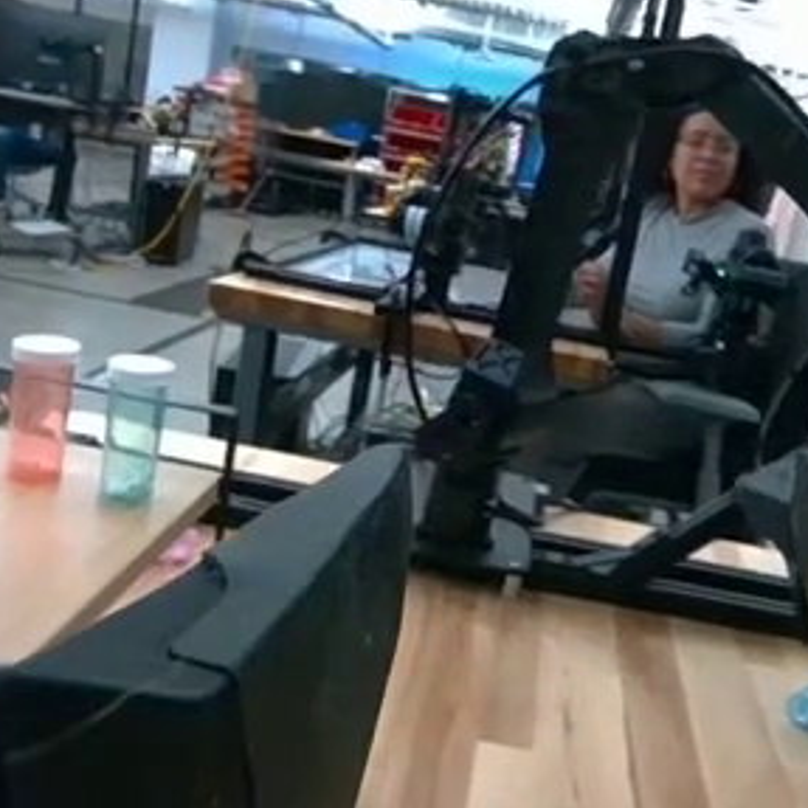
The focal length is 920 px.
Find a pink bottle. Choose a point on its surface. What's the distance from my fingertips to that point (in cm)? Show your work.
Where the fingertips would meet: at (622, 493), depth ~ 11.0 cm
Pink bottle: at (46, 353), depth ~ 39.7 cm
Ahead = object depth - fingertip depth = 39.7 - 11.0 = 28.7 cm
Right of the fingertips ~ -22.5 cm
Down from the fingertips ~ -1.1 cm
Distance = sqrt(ahead**2 + right**2 + down**2) = sqrt(28.7**2 + (-22.5)**2 + (-1.1)**2) = 36.5 cm
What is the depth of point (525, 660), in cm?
62.6
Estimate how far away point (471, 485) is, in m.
0.731
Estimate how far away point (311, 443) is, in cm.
221.4
